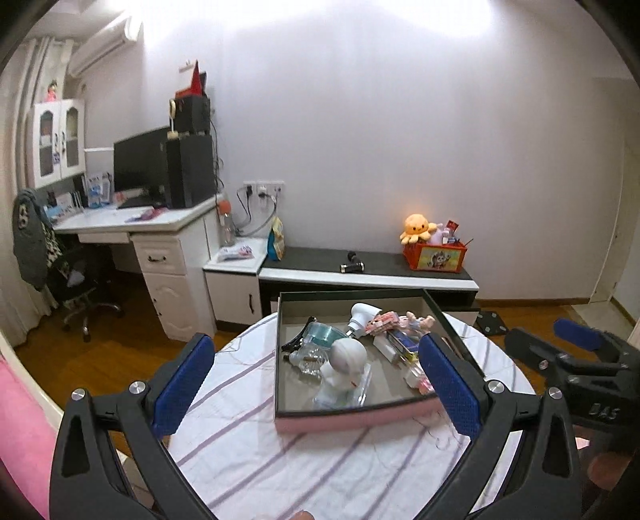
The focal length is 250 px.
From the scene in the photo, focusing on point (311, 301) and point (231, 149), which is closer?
point (311, 301)

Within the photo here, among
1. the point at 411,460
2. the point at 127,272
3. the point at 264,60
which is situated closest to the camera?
the point at 411,460

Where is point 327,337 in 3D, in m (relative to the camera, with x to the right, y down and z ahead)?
(0.020, 0.106, 0.341)

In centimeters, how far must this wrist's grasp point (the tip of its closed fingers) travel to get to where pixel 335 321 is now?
32.3

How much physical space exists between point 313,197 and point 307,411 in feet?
4.130

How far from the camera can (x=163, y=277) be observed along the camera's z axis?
1.044 metres

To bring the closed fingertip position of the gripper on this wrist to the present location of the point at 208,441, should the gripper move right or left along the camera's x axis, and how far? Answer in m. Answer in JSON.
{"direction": "left", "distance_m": 0.129}

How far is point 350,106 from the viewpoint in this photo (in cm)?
112.3

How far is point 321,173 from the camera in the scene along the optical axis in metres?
1.307

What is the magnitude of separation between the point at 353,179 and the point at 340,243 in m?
0.397

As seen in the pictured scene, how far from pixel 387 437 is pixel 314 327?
19.2 centimetres

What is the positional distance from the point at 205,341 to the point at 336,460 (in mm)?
239

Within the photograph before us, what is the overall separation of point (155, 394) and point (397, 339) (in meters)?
0.339

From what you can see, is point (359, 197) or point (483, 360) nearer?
point (483, 360)

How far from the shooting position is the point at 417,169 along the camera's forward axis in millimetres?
1244

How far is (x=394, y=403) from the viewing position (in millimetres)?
236

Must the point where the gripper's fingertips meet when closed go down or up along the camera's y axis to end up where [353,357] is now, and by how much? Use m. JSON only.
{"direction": "down", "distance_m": 0.068}

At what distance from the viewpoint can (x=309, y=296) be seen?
0.432 m

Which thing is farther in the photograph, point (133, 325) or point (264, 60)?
point (133, 325)

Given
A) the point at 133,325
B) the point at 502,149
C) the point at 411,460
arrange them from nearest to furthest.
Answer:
the point at 411,460 < the point at 502,149 < the point at 133,325

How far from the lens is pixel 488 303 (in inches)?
62.01

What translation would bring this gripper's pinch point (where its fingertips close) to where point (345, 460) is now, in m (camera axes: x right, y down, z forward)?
(0.037, 0.195, 0.087)

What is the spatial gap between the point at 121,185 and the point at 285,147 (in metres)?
1.145

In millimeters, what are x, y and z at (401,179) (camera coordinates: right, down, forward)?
(496, -473, 1282)

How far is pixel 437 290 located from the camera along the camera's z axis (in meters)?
1.134

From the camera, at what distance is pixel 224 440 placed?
22.9 cm

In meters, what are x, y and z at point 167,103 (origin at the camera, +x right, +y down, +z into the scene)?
(-0.945, -1.033, 1.128)
